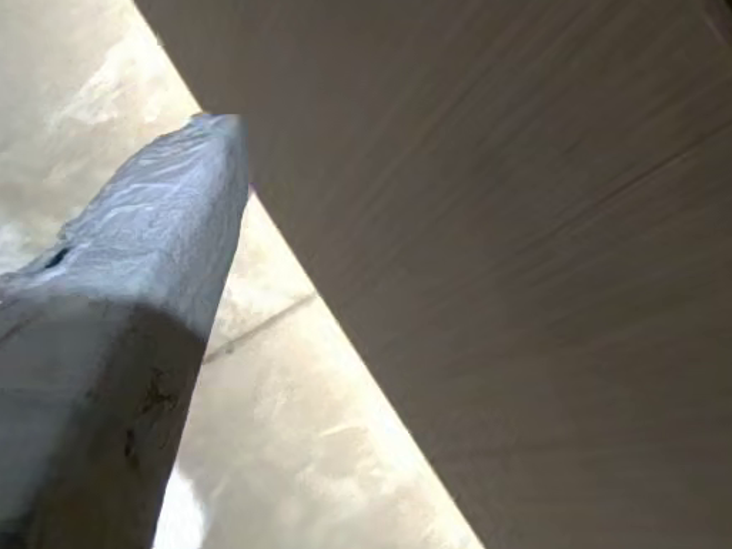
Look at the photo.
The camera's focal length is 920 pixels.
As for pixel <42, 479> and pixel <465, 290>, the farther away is pixel <465, 290>.
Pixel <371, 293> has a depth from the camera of 32.5 cm.
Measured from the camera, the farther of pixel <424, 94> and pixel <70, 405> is pixel <424, 94>.
